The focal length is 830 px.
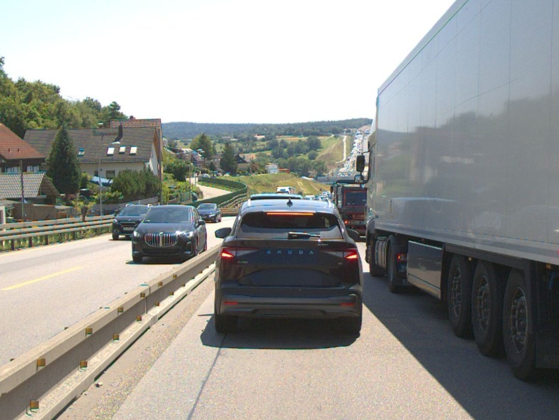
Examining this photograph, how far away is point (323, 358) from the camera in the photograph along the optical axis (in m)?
8.68

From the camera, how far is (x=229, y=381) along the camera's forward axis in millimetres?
7403

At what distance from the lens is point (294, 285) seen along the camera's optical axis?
9.36 m

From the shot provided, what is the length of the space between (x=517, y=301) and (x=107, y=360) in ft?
13.1

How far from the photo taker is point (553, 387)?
700cm

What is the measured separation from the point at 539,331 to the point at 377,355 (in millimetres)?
1980

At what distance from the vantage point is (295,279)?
30.8 ft

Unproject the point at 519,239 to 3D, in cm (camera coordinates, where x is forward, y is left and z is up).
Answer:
(755, -219, -26)

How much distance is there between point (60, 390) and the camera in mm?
6339

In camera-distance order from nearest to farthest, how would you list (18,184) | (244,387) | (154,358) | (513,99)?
(244,387) < (513,99) < (154,358) < (18,184)

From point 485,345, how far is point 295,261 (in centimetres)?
238

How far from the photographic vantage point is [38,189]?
264 feet

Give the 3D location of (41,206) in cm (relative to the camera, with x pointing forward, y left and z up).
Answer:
(7004, 1987, 23)

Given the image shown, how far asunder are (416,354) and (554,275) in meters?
2.41

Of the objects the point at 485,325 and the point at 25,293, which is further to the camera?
the point at 25,293

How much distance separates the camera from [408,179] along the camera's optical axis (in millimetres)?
13908

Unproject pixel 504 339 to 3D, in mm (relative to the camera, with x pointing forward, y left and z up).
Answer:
(8275, -2253, -1235)

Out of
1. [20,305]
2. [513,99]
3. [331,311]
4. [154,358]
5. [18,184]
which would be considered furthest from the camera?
[18,184]

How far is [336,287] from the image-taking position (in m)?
9.34

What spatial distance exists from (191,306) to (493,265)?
5.85 metres

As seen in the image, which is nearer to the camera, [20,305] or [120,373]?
[120,373]

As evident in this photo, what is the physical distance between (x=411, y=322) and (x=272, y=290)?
2.86m

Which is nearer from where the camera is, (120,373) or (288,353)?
(120,373)
